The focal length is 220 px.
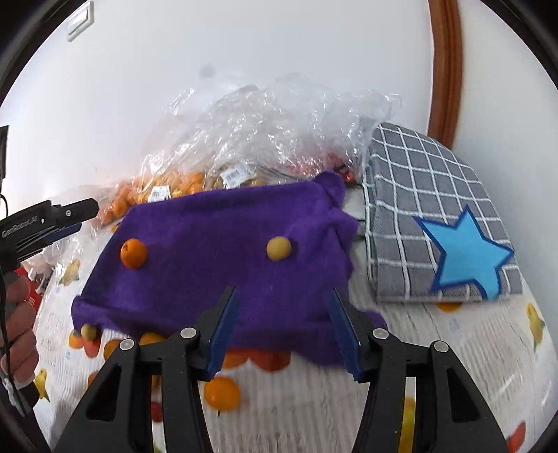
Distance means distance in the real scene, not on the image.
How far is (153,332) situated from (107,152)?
0.47 m

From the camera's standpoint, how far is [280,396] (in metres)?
0.15

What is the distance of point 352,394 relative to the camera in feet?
0.45

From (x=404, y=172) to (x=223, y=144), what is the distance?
31.1cm

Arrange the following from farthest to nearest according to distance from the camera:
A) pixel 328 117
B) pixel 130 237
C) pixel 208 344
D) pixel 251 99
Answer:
pixel 251 99 → pixel 130 237 → pixel 328 117 → pixel 208 344

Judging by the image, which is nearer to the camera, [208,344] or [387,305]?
[208,344]

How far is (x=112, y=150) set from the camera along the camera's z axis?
368 millimetres

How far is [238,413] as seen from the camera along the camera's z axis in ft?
0.44

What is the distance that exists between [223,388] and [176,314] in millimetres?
106

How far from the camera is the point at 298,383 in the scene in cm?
15.3

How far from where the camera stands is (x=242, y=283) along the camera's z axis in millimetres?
230

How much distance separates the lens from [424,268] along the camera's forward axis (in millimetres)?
193

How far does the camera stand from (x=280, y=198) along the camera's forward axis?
0.30m

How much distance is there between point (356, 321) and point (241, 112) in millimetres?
380

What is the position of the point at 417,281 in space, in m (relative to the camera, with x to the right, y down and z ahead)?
(0.136, 0.045, 0.183)

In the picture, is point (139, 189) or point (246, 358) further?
point (139, 189)

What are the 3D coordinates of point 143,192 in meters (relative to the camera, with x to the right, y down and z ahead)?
(-0.288, -0.092, 0.373)

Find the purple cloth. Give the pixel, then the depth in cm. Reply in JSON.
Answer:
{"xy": [216, 251], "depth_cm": 26.8}
